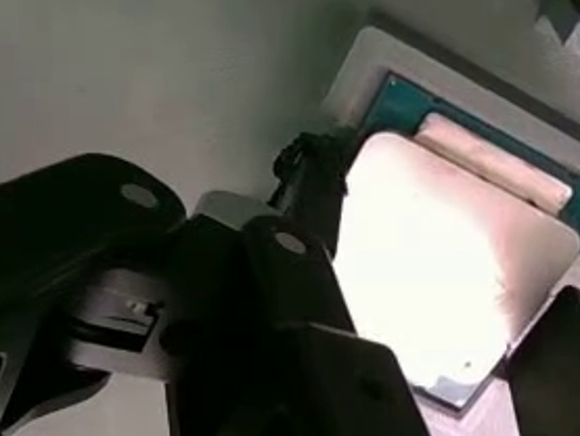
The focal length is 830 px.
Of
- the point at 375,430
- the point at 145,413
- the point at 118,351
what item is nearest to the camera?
the point at 375,430

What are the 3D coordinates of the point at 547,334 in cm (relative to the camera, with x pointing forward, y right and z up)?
(14.7, 4.7, -2.1)

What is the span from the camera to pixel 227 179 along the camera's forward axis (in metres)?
0.162

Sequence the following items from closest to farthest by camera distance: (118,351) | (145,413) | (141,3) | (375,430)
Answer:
1. (375,430)
2. (118,351)
3. (141,3)
4. (145,413)

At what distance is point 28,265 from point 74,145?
0.075 m

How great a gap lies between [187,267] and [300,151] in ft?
0.145

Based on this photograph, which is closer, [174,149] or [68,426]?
[174,149]

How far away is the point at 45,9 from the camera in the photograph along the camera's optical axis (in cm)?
15.3

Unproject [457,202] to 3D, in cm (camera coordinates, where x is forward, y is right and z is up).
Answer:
(13.7, 2.8, 0.3)

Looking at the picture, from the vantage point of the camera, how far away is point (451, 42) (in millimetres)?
144

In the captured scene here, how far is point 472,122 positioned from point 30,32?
7.9 cm

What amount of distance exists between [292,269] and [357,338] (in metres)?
0.016

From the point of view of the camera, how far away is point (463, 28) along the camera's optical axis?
0.143m

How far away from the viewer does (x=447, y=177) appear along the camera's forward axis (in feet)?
0.445

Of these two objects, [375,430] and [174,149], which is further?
[174,149]

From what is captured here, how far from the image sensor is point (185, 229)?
0.115 m

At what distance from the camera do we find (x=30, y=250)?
9.4cm

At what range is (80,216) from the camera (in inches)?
4.05

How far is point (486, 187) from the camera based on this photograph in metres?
0.136

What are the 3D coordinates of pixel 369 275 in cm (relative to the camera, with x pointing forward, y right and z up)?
(14.5, 1.4, -1.0)

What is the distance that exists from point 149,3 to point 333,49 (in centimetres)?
3.2

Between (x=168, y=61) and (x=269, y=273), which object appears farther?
(x=168, y=61)

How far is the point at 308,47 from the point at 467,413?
0.075 metres
